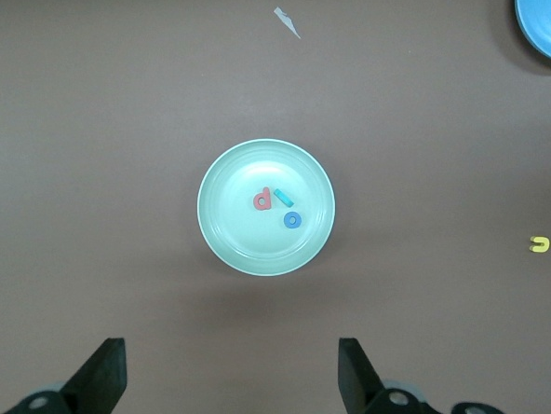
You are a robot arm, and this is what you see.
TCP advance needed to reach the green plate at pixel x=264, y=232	0.377 m
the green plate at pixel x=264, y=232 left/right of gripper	right
